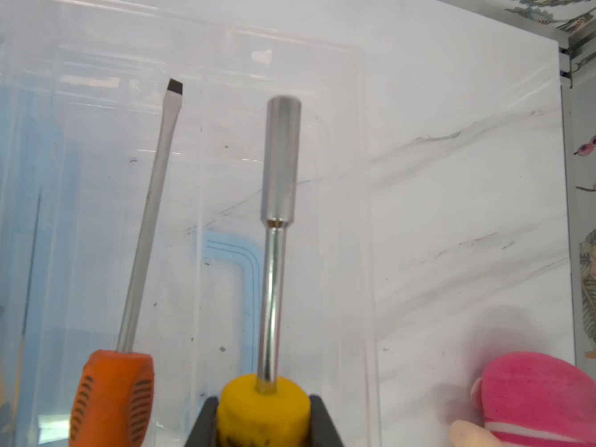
1. Could you work out the full three-part move from my fingertips to the orange screwdriver at column 116, row 409? Report lengths in m.
Left by 0.040 m / up by 0.009 m / back by 0.004 m
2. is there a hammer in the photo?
no, there's no hammer in view.
3. For the hand to aim right at the pink plush toy at column 551, row 423, up or down according to its camera?
Down
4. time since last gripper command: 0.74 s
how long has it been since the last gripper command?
it's been 0.74 s since the last gripper command.
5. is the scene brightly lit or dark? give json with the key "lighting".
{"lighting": "bright"}
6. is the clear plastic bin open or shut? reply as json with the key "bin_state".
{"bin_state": "open"}
7. How far must I push the gripper forward so the fingertips line up with the pink plush toy at column 551, row 423? Report lengths in m.
0.061 m
